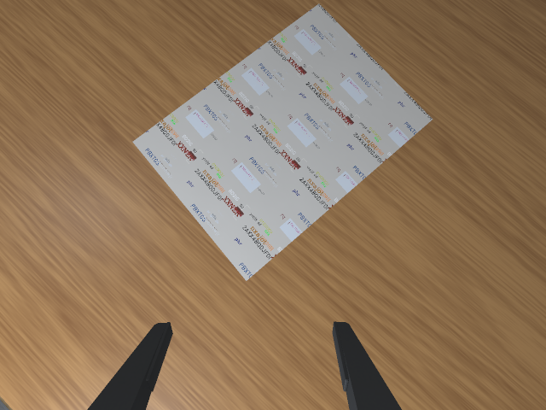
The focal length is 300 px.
1. Distance between end-effector fingertips and the sheet of paper near (x=281, y=138)?
A: 276 mm
B: 177 mm
A
2. Identify the one nearer the gripper fingertips: the surface at (x=308, y=73) or the surface at (x=387, y=290).
A: the surface at (x=308, y=73)
B: the surface at (x=387, y=290)
B
3. Should the TCP slide left or right to align with the surface at (x=155, y=162)?
A: left
B: right
A
4. How far away along the pointing direction is the surface at (x=155, y=162) from the gripper fingertips?
A: 383 mm
B: 252 mm
B
